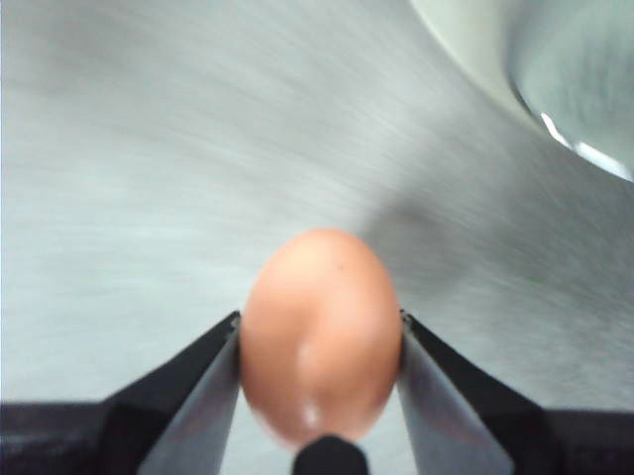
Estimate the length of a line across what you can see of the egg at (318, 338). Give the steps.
True span ≈ 4.1 cm
Endpoints: (239, 341), (401, 335)
Span in the image = √((401 - 239)² + (341 - 335)²) = 162 px
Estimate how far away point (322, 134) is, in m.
0.195
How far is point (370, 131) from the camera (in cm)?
19.1
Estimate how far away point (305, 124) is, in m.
0.196
